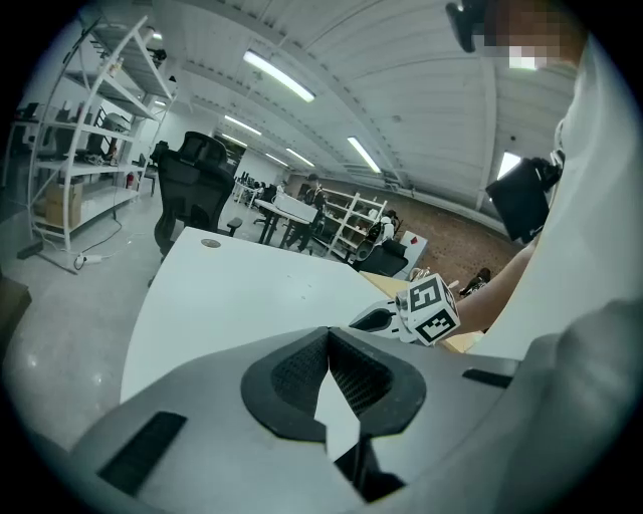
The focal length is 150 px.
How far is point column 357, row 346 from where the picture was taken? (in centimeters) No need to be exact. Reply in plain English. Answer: From where the picture was taken, point column 357, row 346 is about 8 cm away.
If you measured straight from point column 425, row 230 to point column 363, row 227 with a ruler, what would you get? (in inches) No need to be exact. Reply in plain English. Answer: The actual distance between point column 425, row 230 and point column 363, row 227 is close to 64 in.
